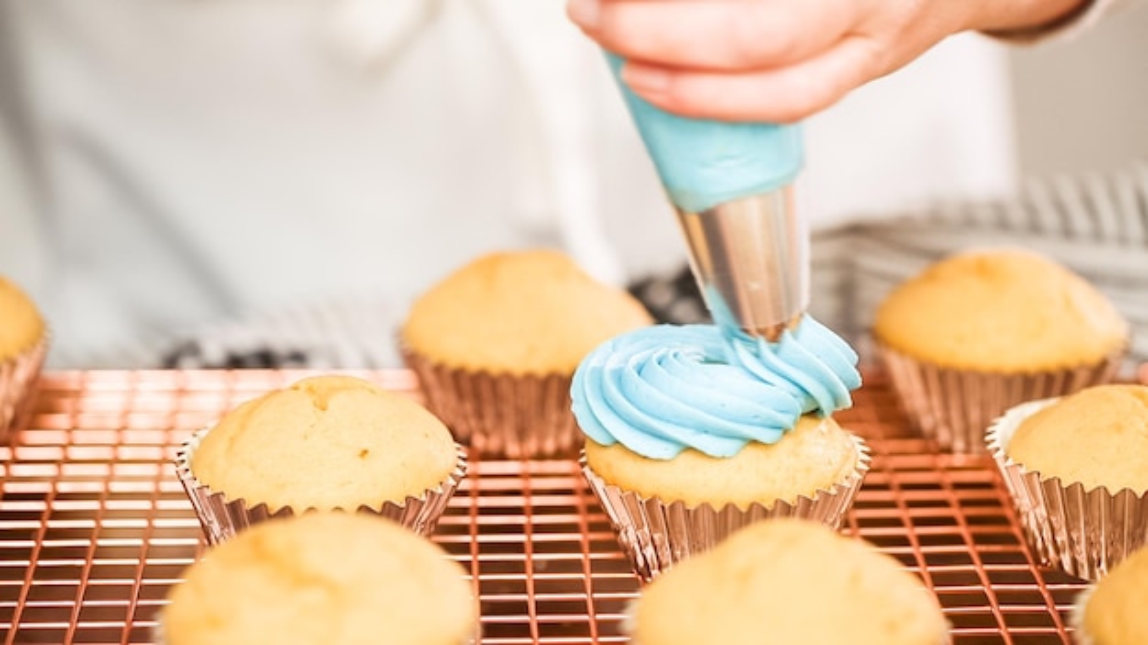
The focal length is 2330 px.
The width of the metal piping tip is 26 mm.
The distance between the lens and the cupcake @ (714,435) is 582 mm.
The span of the blue buttercream swirl along its longest direction is 71 mm.
